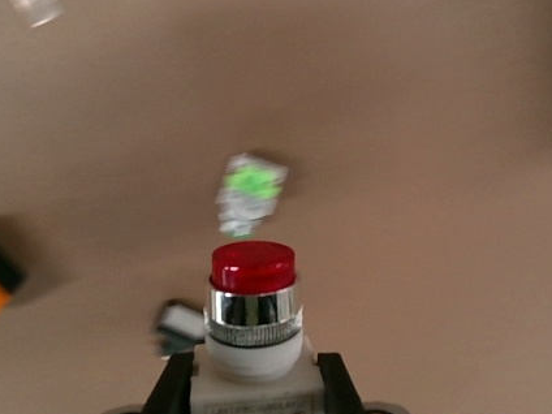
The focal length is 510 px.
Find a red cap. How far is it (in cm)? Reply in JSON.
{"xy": [253, 267], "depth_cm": 13.5}
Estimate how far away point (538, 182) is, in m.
0.392
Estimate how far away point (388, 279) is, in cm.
44.1
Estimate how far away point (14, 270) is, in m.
0.462
